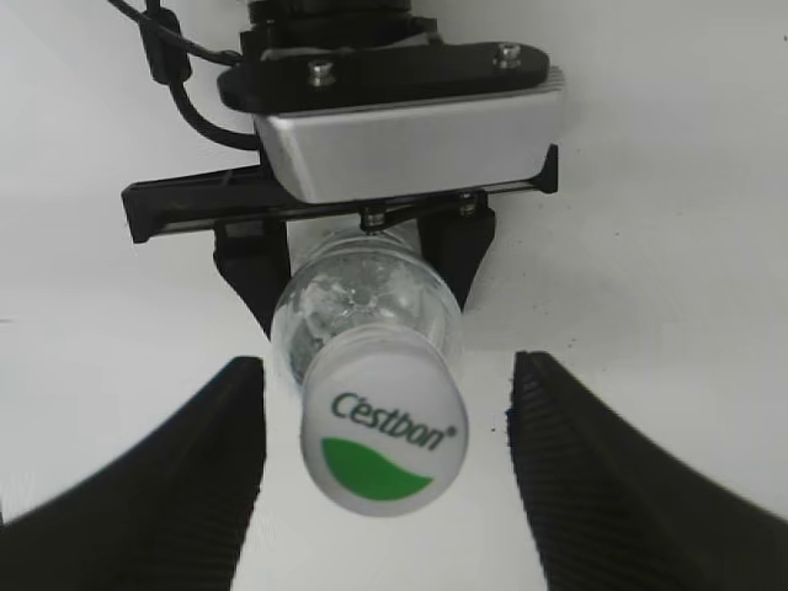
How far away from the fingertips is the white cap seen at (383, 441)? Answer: roughly 1.4 centimetres
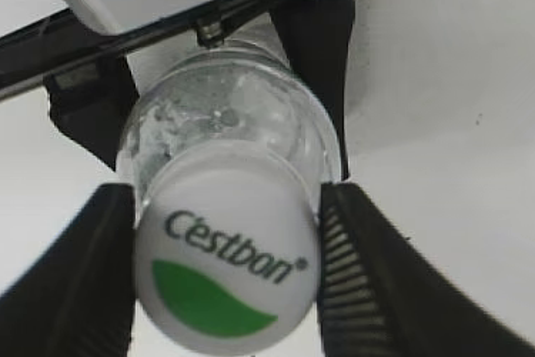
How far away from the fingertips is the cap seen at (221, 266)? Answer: roughly 1.5 centimetres
